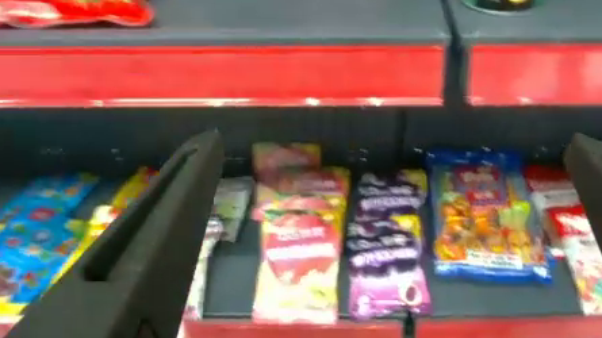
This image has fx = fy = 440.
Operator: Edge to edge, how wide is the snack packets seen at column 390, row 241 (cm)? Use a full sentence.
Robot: The real width of the snack packets seen at column 390, row 241 is roughly 11.4 cm.
